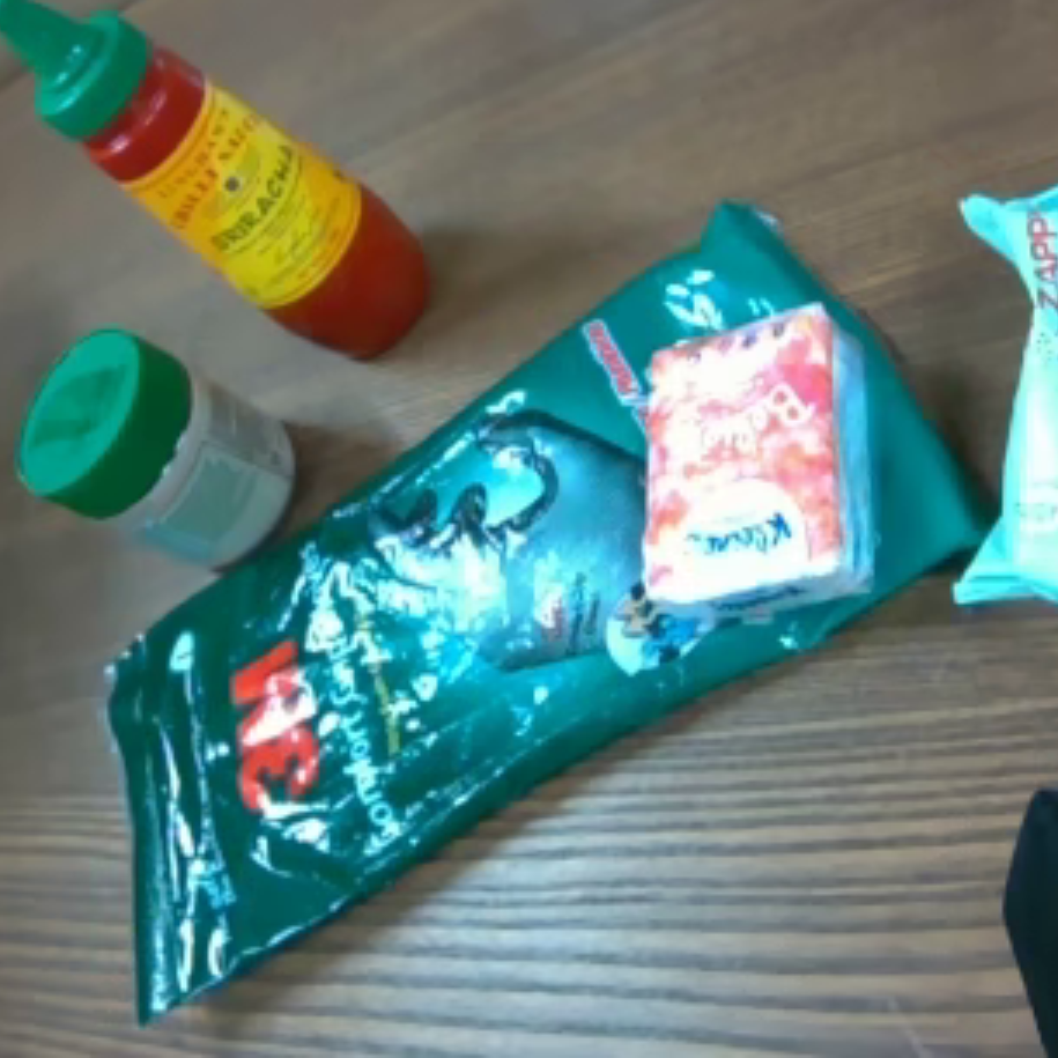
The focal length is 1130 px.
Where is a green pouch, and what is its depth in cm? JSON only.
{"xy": [428, 653], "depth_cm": 34.8}
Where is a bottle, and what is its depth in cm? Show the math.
Pixel: (306, 241)
Edge pixels: (156, 213), (241, 104)
Apparent size = √((241 - 156)² + (213 - 104)²) = 138 px
Real size ≈ 4.6 cm
Distance from the camera = focal length · real size / apparent size = 1130 · 4.6 / 138 = 37.7 cm
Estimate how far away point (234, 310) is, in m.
0.513
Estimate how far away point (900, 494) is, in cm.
28.2
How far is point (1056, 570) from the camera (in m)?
0.237
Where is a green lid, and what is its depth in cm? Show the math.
Pixel: (112, 411)
Edge pixels: (65, 504), (144, 346)
Apparent size = √((144 - 65)² + (504 - 346)²) = 177 px
Real size ≈ 6.0 cm
Distance from the camera = focal length · real size / apparent size = 1130 · 6.0 / 177 = 38.3 cm
